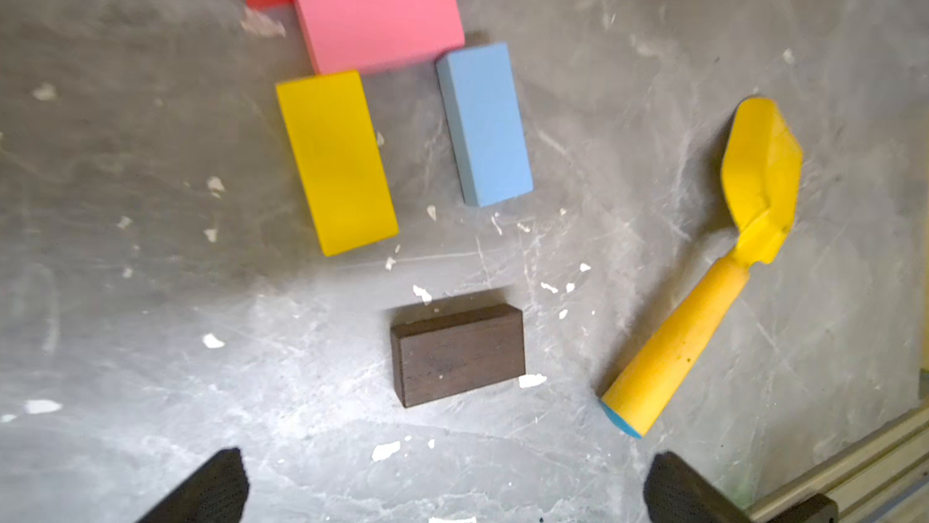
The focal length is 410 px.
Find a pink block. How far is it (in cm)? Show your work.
Location: (379, 22)
Edges: (303, 34), (458, 11)
Span in the image = sqrt((458 - 303)**2 + (34 - 11)**2) = 157 px
True span ~ 6.2 cm
Depth = focal length * true span / span in the image = 410 * 6.2 / 157 = 16.2 cm
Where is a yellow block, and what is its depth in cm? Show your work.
Location: (322, 104)
Edges: (299, 171), (377, 149)
Span in the image = sqrt((377 - 299)**2 + (171 - 149)**2) = 81 px
True span ~ 3.0 cm
Depth = focal length * true span / span in the image = 410 * 3.0 / 81 = 15.2 cm
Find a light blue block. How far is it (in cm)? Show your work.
Location: (478, 86)
Edges: (450, 132), (520, 118)
Span in the image = sqrt((520 - 450)**2 + (132 - 118)**2) = 71 px
True span ~ 3.1 cm
Depth = focal length * true span / span in the image = 410 * 3.1 / 71 = 17.9 cm
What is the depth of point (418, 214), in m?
0.184
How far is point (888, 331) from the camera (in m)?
0.337
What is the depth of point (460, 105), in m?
0.171
